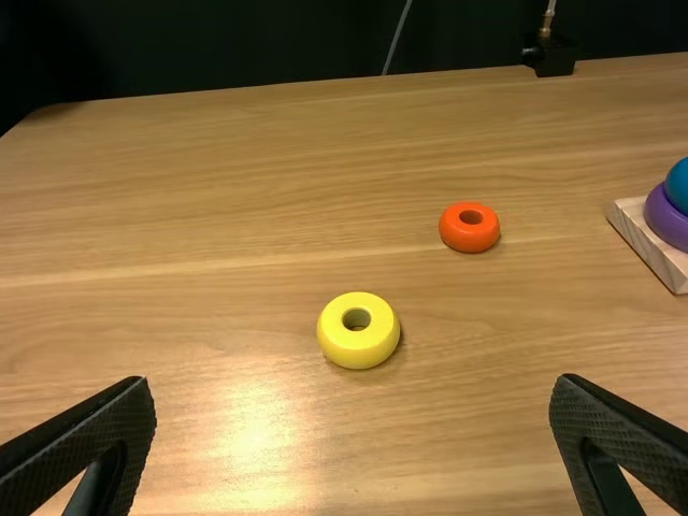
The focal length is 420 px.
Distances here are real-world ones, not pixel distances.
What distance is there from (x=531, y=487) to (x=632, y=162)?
1.054ft

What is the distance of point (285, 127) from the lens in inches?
18.59

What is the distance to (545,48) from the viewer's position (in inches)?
20.31

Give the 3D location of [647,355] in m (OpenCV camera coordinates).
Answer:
(0.169, 0.056, 0.234)

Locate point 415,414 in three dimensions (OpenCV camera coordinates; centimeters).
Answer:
(3.5, 8.2, 21.8)

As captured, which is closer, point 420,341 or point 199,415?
point 199,415

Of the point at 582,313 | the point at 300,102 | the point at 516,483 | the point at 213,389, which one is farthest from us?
the point at 300,102

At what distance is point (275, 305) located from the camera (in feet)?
0.916

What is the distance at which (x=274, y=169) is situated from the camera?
0.408 meters

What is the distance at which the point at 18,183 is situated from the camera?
16.52 inches

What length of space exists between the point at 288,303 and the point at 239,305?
0.109 feet

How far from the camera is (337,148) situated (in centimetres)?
42.9

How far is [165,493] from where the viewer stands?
19.6 centimetres

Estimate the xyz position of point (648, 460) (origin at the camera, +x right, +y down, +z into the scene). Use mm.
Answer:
(43, 29, 59)

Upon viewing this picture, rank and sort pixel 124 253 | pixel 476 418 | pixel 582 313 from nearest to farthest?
pixel 476 418 < pixel 582 313 < pixel 124 253

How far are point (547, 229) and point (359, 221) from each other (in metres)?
0.144

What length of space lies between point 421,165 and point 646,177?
0.634 ft

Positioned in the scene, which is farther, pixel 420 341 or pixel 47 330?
pixel 47 330

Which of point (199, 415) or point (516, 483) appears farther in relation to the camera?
point (199, 415)

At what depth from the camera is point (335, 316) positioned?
24.3 cm

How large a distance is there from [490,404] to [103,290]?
26.8 cm

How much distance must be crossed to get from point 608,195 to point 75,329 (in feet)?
1.357

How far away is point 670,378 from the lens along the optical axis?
0.223 m
